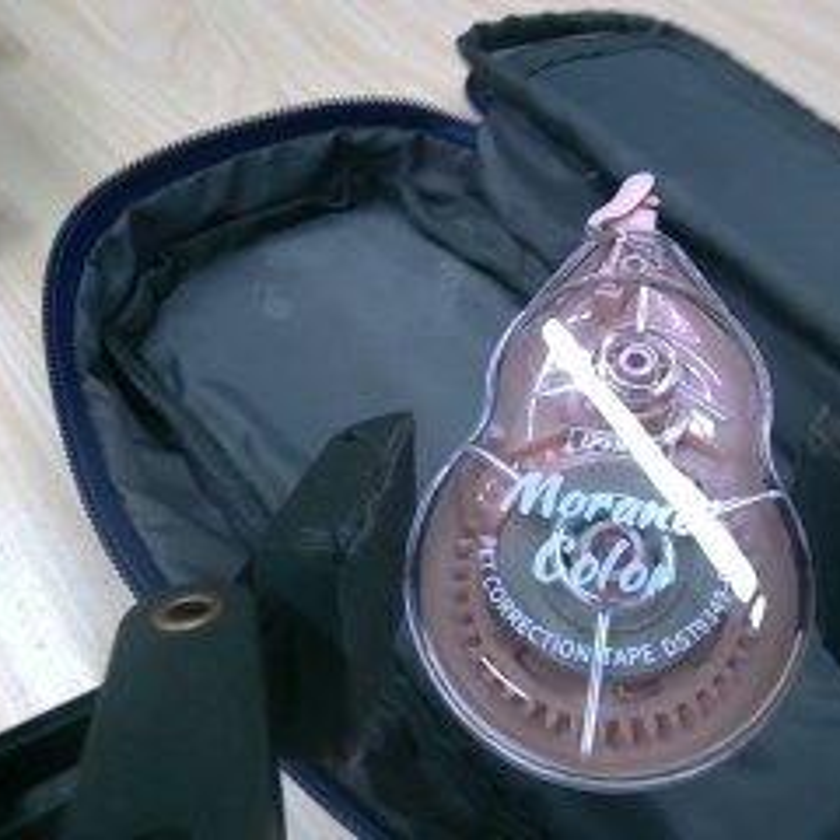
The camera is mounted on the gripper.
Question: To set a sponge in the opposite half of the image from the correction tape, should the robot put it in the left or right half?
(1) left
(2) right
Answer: 1

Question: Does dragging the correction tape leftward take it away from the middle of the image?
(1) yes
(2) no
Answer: 2

